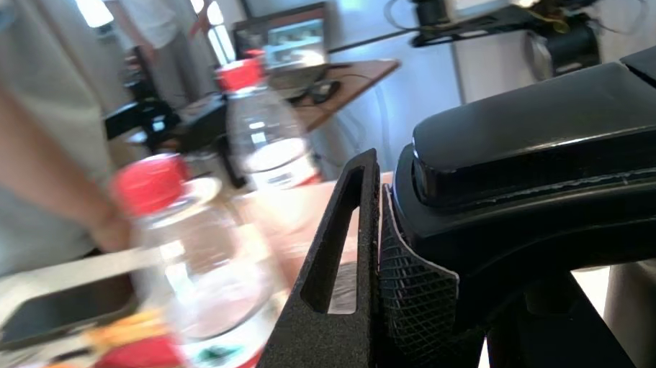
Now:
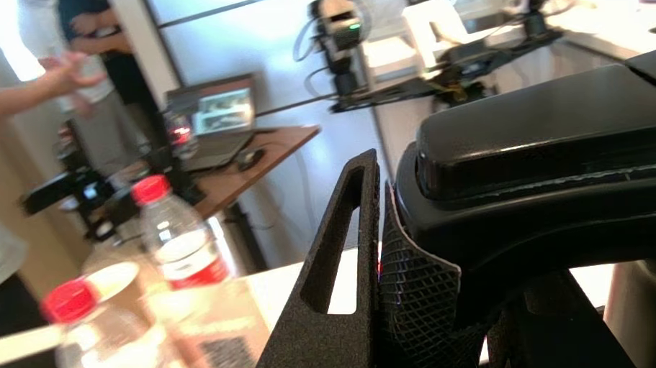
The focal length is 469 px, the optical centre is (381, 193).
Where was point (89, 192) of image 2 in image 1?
[157, 124]
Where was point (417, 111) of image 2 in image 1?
[501, 51]
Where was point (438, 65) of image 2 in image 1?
out of view
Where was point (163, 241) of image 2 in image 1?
[255, 145]
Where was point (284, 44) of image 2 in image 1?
out of view
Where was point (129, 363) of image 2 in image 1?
[226, 285]
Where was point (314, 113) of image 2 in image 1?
[393, 46]
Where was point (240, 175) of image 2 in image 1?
[316, 107]
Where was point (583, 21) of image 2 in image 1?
out of view
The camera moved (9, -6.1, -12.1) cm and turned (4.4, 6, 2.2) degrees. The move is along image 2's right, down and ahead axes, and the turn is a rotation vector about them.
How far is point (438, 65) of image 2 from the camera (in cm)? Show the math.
In image 1: out of view, so can't triangulate
Depth ≈ 139.5 cm
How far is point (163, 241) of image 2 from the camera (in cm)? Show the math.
In image 1: (255, 145)
Lens distortion: small
Corrected for the turn = (255, 145) rotated by (-4.4, -6, -2.2) degrees = (200, 186)
Shift in y = 186 - 241 = -55 px
Pixels from centre = 186 - 193 = -7 px
Depth = (focal length × move down - pixels from centre × move ahead) / shift = (469 × (-6.1) - (-7) × (-12.1)) / (-55) = (-2860.9 - 84.7) / (-55) = -2945.6 / (-55) = 53.6 cm
